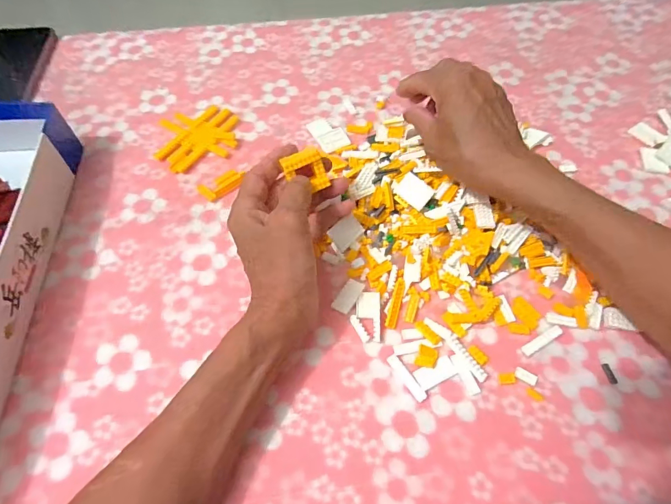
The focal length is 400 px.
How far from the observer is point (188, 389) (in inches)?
10.09

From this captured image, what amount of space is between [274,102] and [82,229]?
0.832 feet

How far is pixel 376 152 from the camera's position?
428mm

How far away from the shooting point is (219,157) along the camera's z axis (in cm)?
43.4

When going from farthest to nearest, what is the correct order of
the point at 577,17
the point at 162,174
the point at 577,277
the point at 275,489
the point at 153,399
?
the point at 577,17 > the point at 162,174 > the point at 577,277 > the point at 153,399 > the point at 275,489

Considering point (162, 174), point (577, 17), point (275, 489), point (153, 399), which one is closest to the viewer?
point (275, 489)

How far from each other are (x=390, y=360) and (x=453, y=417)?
0.201 ft

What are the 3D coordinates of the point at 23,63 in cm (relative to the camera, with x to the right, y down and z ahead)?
(-40.8, -24.7, 52.5)

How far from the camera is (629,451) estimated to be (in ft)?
0.95

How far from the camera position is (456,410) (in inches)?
11.87

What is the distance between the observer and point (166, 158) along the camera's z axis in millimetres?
434

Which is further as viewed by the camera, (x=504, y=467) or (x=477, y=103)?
(x=477, y=103)

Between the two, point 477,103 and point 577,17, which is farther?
point 577,17

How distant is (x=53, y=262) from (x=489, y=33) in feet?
1.99

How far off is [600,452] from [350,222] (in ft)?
0.85

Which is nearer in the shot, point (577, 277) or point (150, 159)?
point (577, 277)

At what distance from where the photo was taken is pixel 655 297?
283mm

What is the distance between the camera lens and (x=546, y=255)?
36.8 cm

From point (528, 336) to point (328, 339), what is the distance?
16.5 cm

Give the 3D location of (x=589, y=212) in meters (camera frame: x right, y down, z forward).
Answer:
(0.187, -0.029, 0.294)

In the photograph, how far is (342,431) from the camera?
11.51 inches

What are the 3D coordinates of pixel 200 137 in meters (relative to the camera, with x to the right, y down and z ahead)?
(-0.151, -0.127, 0.447)

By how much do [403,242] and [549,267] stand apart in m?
0.13
